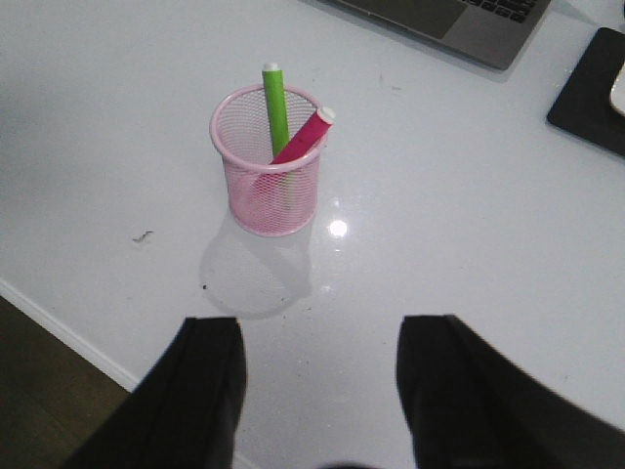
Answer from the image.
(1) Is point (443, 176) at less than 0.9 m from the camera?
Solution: yes
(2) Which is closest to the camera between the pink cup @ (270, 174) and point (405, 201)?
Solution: the pink cup @ (270, 174)
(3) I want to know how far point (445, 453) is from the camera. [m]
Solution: 0.082 m
